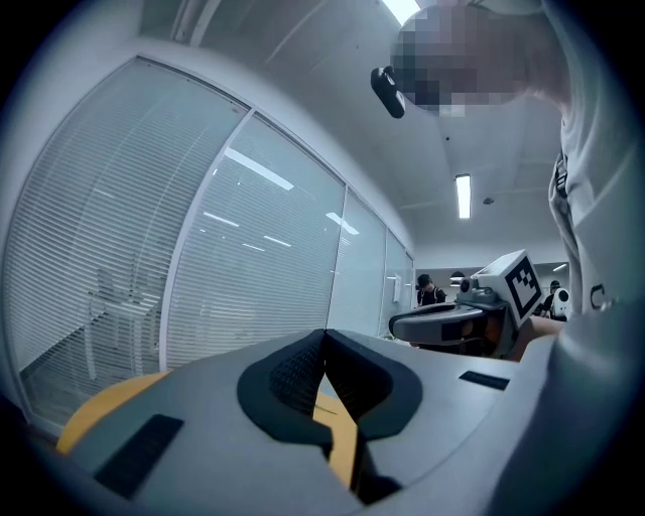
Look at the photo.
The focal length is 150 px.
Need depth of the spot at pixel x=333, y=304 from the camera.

The spot at pixel x=333, y=304 sits about 1.44 m away.

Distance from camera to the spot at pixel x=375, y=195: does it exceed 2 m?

Yes.

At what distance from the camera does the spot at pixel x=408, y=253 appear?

I'd say 3.65 m.

